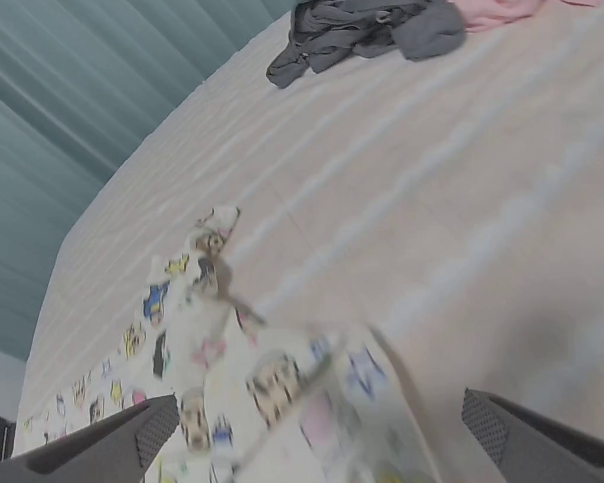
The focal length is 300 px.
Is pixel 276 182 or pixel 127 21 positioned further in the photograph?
pixel 127 21

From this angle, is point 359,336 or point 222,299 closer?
point 359,336

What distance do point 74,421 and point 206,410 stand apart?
12.10 inches

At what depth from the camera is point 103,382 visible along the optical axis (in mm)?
311

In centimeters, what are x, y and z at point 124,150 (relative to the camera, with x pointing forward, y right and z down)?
(127.7, -82.2, -42.4)

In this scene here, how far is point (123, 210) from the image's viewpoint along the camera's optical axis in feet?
2.153

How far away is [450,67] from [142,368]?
0.416 m

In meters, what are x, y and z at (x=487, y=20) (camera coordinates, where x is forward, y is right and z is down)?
(0.247, 0.194, -0.235)

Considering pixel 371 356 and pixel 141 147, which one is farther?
pixel 141 147

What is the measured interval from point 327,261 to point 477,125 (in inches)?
5.99

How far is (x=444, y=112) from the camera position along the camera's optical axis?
0.228m

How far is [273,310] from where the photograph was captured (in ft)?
0.729

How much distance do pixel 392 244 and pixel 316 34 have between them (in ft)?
1.162

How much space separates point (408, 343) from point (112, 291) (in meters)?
0.458

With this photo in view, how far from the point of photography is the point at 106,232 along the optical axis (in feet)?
2.134

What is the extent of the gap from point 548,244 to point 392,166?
129 mm

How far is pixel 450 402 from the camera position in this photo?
124mm

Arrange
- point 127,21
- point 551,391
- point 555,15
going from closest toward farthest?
point 551,391 → point 555,15 → point 127,21

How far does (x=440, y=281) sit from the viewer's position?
0.160m

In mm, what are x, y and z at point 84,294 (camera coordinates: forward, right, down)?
(526, -431, 103)

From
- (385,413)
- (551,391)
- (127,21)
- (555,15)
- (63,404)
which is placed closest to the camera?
(551,391)

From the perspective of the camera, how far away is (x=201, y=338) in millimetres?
213

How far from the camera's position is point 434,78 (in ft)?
0.854
